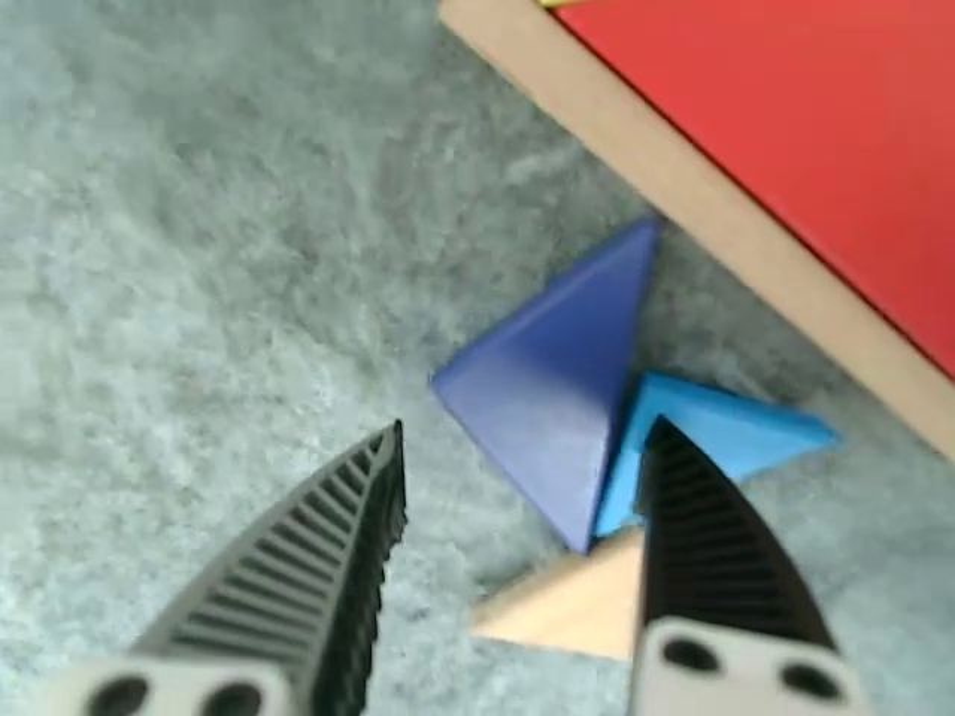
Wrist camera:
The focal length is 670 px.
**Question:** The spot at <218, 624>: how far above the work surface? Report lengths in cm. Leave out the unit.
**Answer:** 5.7

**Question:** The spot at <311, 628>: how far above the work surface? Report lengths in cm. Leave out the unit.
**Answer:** 5.6

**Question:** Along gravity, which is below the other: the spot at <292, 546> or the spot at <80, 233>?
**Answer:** spot at <80, 233>

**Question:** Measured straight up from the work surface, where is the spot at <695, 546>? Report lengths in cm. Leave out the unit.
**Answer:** 4.1

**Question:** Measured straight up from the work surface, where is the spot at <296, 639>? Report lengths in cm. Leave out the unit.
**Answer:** 5.8

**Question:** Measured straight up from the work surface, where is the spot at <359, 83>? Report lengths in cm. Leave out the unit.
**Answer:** 0.0

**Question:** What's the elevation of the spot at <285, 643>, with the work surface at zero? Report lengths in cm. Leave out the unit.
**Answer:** 5.9

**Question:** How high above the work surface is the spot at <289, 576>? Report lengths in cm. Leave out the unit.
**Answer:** 4.8

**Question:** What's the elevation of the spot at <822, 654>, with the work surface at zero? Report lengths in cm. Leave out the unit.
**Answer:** 6.1

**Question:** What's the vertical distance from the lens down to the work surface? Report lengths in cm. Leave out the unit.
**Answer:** 11.6

